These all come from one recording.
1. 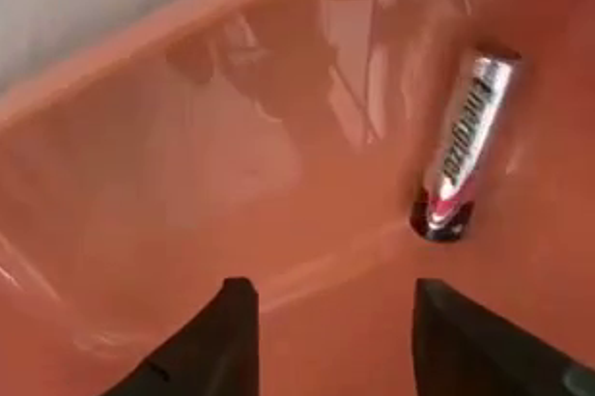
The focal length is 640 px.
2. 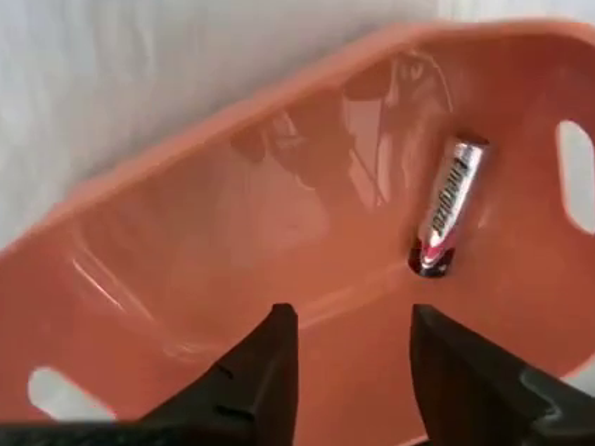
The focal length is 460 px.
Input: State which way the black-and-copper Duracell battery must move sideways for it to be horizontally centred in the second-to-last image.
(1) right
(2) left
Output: 2
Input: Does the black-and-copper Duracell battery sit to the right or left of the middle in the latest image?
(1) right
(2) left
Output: 1
